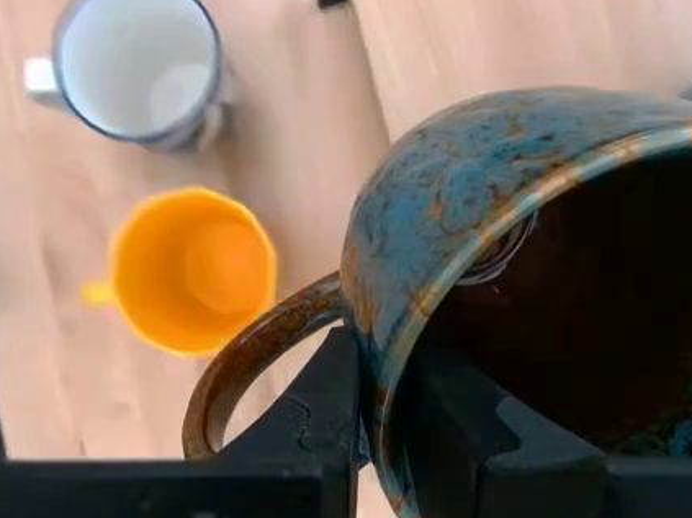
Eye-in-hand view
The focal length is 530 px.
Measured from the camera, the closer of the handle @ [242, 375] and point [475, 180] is point [475, 180].
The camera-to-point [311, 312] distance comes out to 6 inches.
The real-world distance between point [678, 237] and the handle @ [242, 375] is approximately 5 inches.
